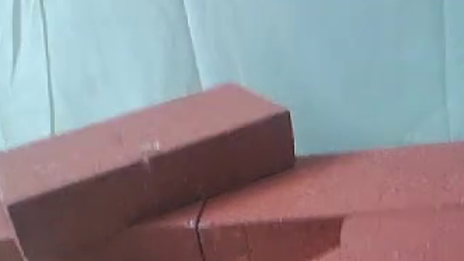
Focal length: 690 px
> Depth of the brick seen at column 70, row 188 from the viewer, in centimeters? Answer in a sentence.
The brick seen at column 70, row 188 lies at roughly 50.8 cm from the camera.
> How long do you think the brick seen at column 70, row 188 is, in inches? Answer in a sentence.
The estimated length of the brick seen at column 70, row 188 is 9.2 in.
